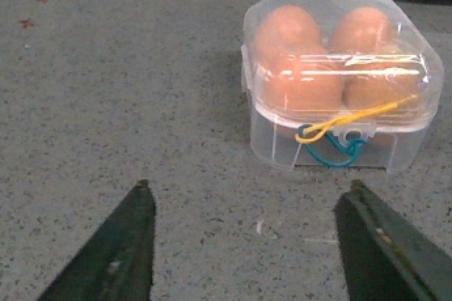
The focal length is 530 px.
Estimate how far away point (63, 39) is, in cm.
39.8
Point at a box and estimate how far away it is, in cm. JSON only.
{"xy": [342, 73], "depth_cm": 26.4}
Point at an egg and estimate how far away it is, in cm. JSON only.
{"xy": [364, 29], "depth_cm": 30.1}
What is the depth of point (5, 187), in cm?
26.2
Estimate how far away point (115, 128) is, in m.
0.306
